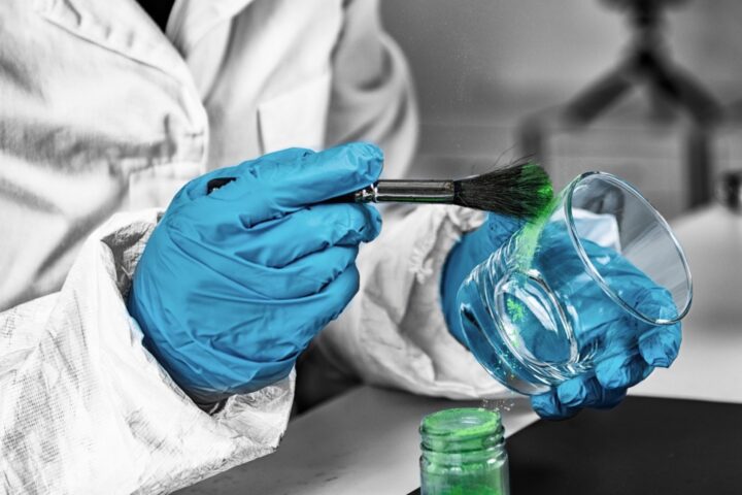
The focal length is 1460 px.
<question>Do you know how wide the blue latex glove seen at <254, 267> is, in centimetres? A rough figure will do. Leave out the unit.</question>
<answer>9</answer>
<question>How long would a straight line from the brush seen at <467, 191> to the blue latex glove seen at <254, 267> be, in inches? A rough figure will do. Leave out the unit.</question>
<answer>4</answer>
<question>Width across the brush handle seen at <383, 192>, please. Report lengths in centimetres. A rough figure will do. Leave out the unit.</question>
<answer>1</answer>
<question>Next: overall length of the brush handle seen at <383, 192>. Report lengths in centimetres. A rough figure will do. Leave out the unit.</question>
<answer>11</answer>
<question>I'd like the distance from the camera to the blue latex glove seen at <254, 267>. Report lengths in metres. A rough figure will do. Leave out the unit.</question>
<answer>0.64</answer>
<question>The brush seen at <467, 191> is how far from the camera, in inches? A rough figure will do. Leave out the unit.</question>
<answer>25</answer>
